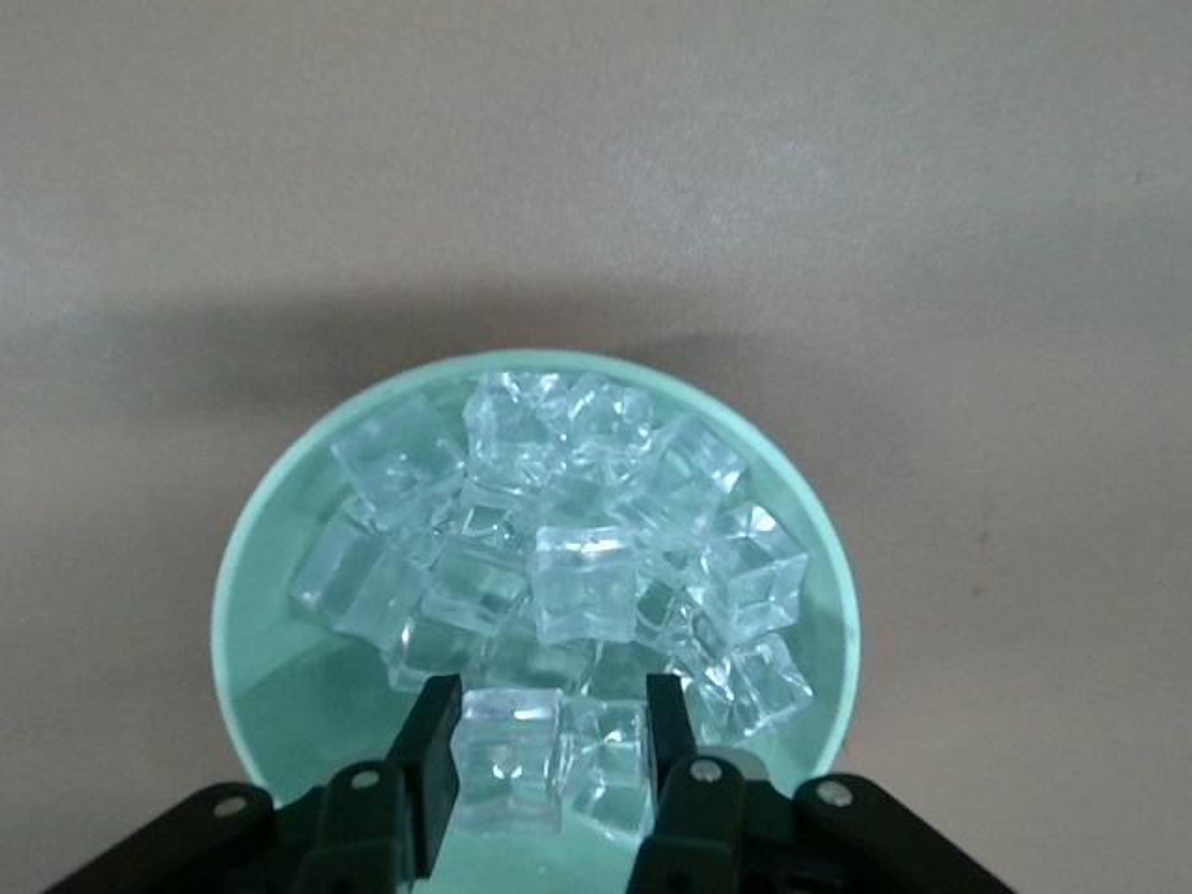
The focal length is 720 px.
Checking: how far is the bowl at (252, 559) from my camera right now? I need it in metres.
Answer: 0.149 m
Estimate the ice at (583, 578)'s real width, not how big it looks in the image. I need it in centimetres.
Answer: 2.4 cm
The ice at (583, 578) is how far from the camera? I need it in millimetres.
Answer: 163 mm
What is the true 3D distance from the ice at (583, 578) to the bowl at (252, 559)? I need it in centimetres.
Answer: 7.0 cm
